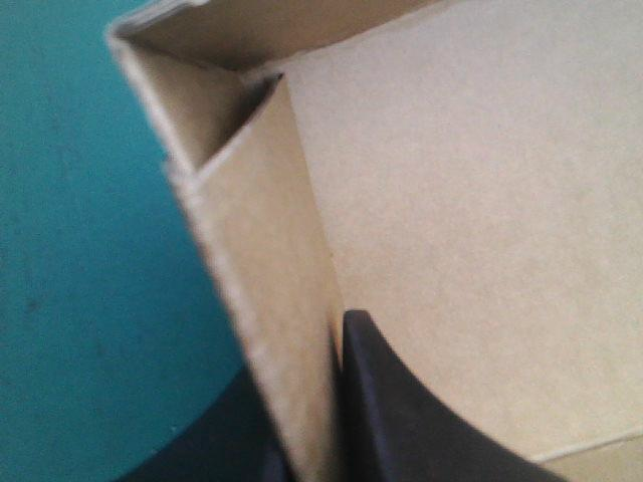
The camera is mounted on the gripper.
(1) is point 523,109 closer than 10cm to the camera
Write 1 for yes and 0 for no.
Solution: 0
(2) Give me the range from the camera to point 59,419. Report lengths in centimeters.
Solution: 21.8
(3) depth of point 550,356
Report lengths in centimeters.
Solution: 20.7
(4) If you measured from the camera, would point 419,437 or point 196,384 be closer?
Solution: point 419,437
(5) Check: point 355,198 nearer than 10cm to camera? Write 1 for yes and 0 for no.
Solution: 0
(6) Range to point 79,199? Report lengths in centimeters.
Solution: 21.0
